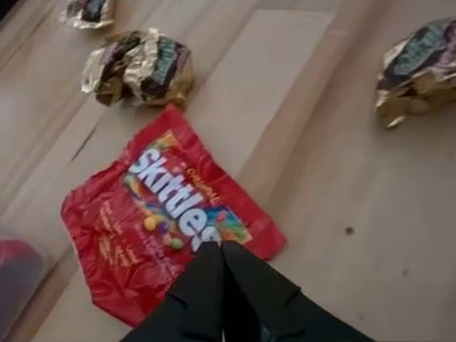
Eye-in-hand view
> Should a gripper that must stay clear of the gold-and-dark wrapper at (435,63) avoid moving left from the red candy packet at (162,203), as seen by the camera? Format: JSON
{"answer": "no"}
> Which way, rightward or leftward in the camera's view, must the red candy packet at (162,203) be slid to knock into the gold-and-dark wrapper? Format: JSON
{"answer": "rightward"}
